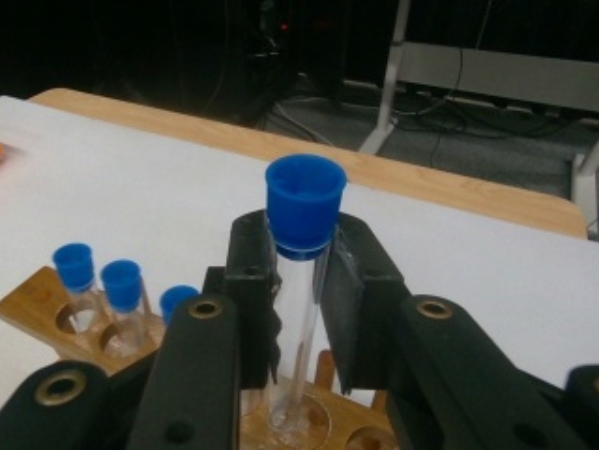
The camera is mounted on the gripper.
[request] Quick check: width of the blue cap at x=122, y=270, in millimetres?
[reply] 14 millimetres
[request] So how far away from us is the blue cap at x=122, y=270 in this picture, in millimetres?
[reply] 172 millimetres
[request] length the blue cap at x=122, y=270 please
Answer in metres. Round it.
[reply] 0.02 metres
